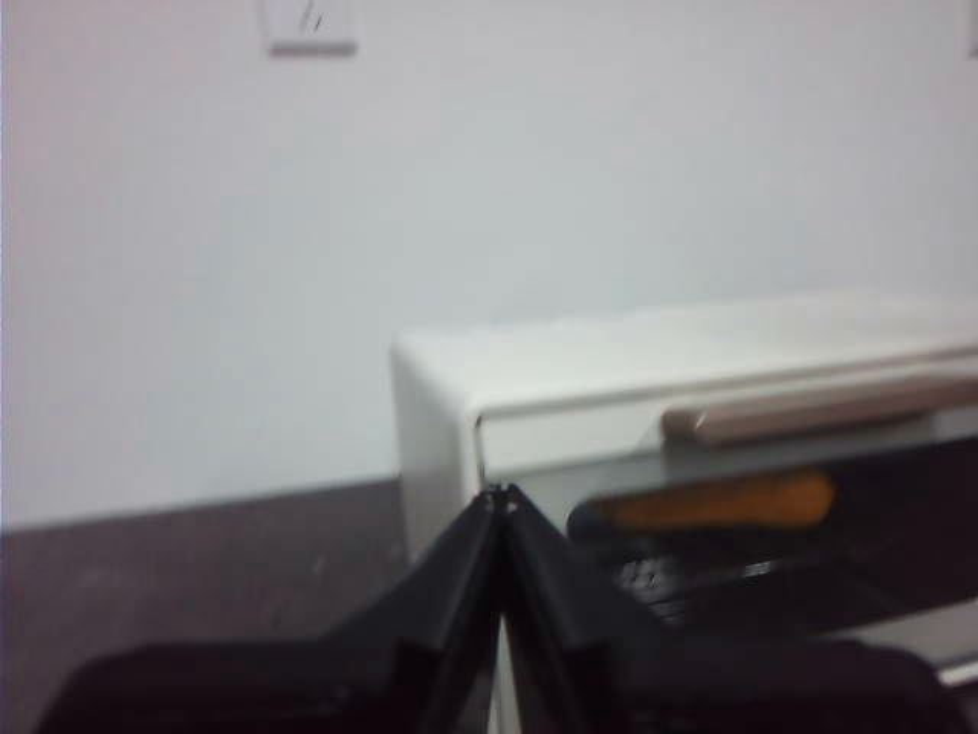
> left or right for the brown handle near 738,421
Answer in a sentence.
To line up with the brown handle near 738,421, the gripper must shift right.
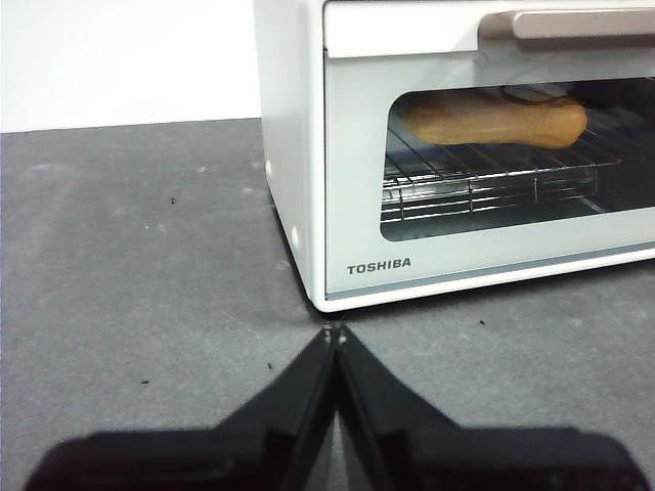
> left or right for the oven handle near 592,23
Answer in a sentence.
To line up with the oven handle near 592,23, the gripper must shift right.
